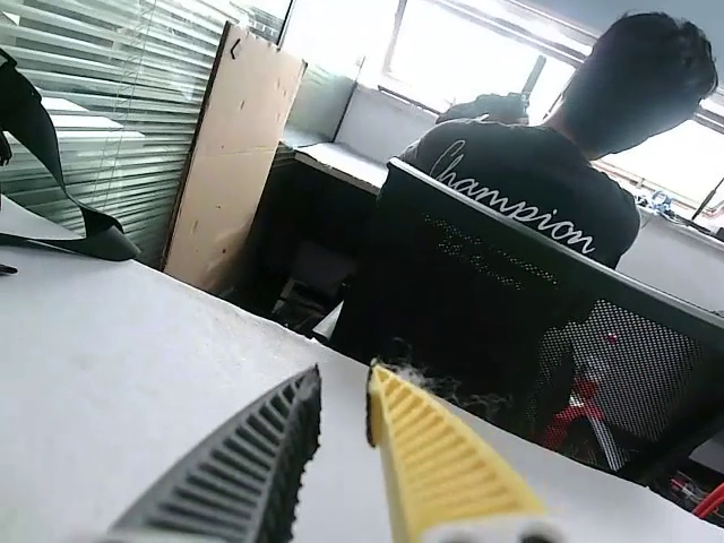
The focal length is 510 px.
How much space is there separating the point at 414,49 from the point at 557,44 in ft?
2.106

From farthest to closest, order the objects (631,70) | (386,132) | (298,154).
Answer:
(386,132), (298,154), (631,70)

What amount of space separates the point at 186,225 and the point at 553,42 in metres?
1.925

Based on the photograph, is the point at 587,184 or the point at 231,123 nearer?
the point at 587,184

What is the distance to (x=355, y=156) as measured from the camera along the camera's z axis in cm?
213.1

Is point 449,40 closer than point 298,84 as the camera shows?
No

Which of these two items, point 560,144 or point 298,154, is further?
point 298,154

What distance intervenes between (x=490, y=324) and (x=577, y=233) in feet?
1.412

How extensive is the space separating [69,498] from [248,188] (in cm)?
122.9

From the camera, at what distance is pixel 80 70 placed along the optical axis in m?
0.711

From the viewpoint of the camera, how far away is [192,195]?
43.91 inches

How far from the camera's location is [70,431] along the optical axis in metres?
0.311

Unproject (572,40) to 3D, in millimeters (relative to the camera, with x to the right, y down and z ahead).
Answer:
(925, -1027, 2267)

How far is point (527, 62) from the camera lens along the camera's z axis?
236.1cm

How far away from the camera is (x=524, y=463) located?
465mm

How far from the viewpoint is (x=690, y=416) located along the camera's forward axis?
0.579 m

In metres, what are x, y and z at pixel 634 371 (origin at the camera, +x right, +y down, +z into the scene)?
(0.281, 0.103, 0.533)

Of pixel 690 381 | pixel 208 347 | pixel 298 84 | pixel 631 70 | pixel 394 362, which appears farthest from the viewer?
pixel 298 84

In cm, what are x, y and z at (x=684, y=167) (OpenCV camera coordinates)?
(155.6, -50.5, 248.0)

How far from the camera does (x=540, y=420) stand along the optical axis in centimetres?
59.9

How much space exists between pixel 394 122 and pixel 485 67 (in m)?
0.557

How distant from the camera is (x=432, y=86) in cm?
247.7

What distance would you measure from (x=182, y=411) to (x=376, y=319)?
12.12 inches
